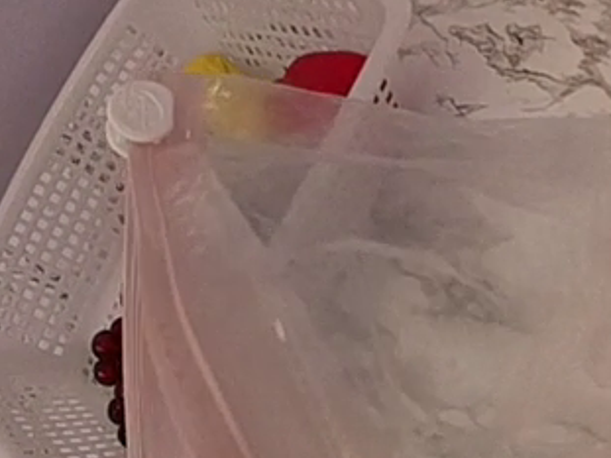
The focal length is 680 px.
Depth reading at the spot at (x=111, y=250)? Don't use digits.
fifty-two centimetres
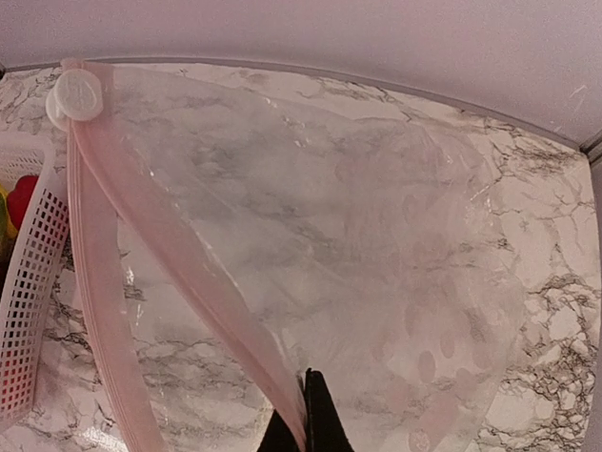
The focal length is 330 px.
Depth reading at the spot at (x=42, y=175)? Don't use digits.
twenty-four centimetres
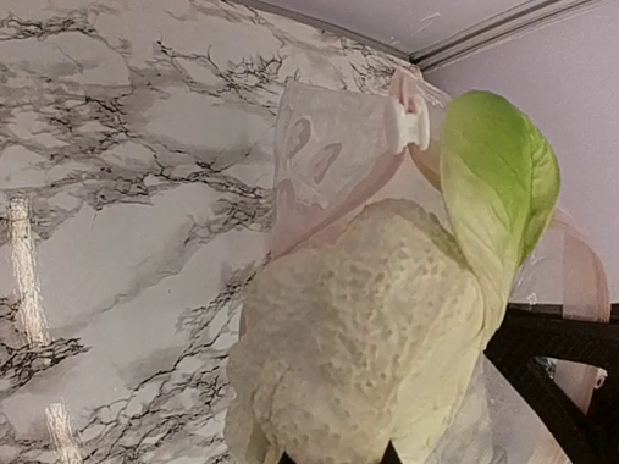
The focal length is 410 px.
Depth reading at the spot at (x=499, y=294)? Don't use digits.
ten centimetres
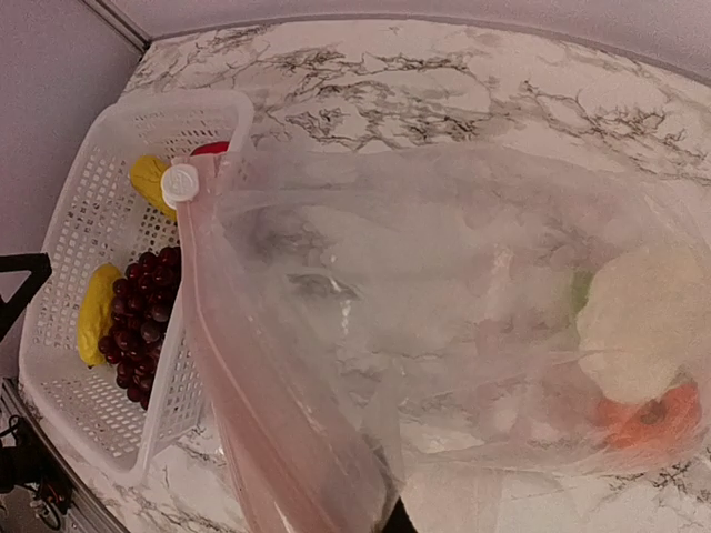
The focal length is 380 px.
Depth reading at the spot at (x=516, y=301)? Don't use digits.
twenty-eight centimetres
